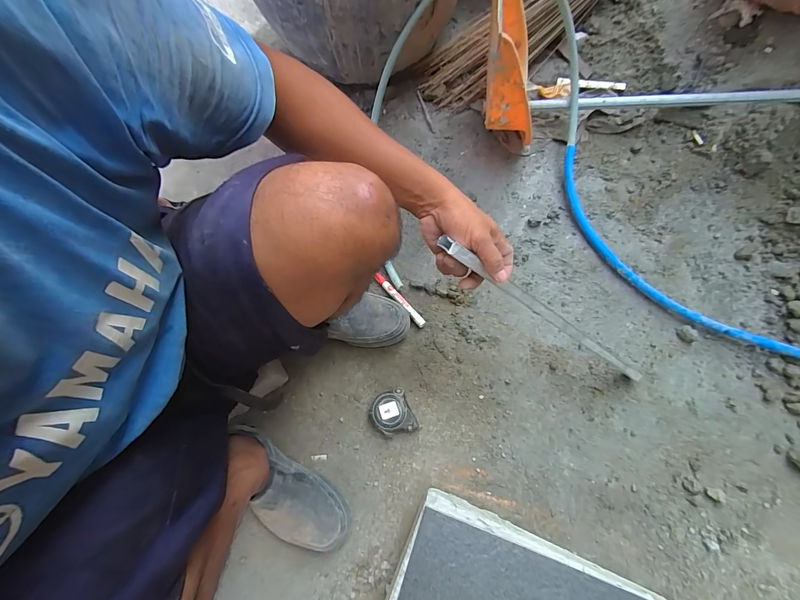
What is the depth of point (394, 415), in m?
0.613
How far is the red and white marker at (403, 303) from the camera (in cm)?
70.9
